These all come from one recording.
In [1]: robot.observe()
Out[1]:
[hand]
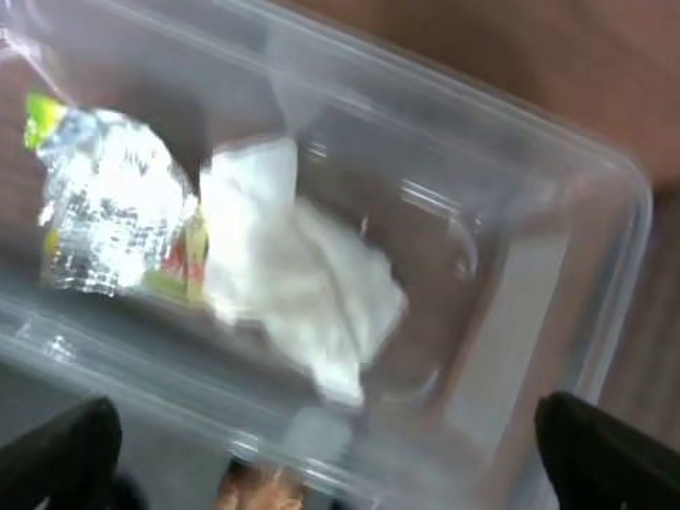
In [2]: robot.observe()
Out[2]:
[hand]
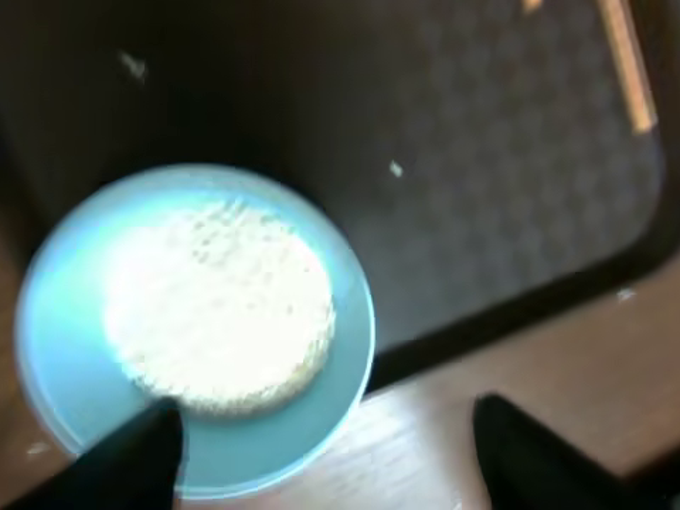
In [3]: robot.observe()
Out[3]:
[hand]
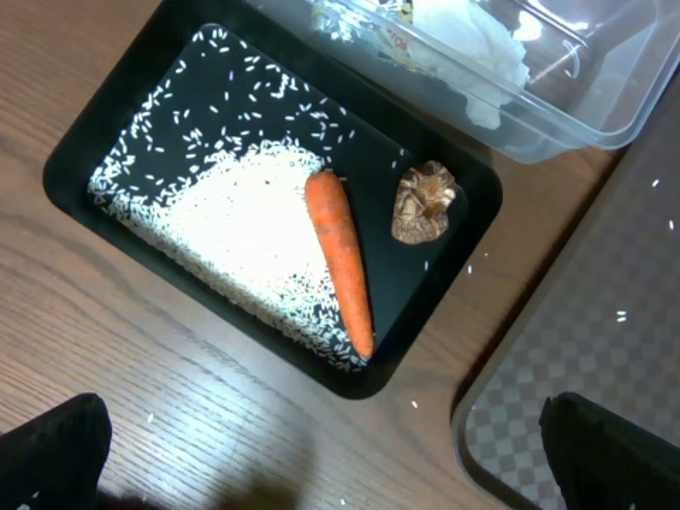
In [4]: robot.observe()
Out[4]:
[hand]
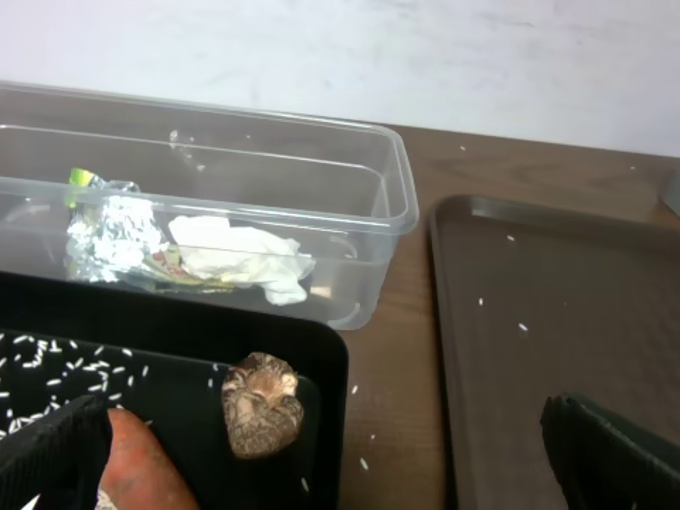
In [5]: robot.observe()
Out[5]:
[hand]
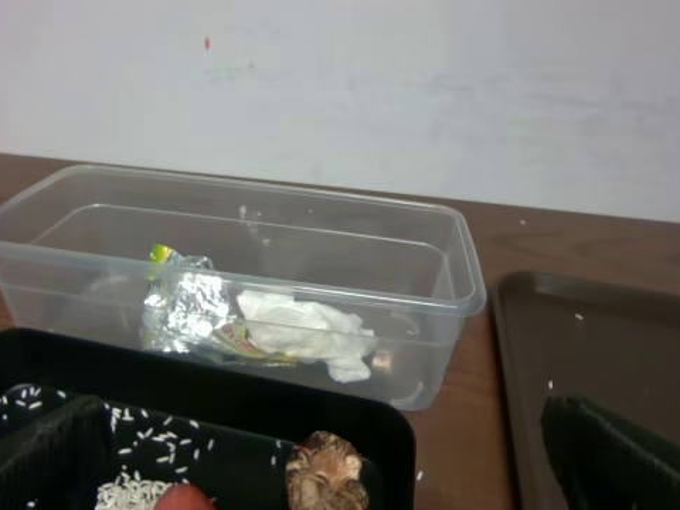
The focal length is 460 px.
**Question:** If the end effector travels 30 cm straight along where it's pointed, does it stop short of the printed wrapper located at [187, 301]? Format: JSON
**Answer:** {"estimate": false}

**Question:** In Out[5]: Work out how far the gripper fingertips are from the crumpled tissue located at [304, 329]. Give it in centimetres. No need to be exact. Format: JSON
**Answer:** {"estimate_cm": 19}

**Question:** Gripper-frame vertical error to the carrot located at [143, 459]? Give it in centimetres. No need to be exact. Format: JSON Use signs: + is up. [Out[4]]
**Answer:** {"up_cm": -10}

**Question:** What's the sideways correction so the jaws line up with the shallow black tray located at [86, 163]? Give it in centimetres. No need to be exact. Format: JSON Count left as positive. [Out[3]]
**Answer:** {"left_cm": 18}

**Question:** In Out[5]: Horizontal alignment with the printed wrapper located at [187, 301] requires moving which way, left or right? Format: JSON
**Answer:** {"estimate": "left"}

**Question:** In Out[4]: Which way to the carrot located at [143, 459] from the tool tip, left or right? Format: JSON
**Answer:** {"estimate": "left"}

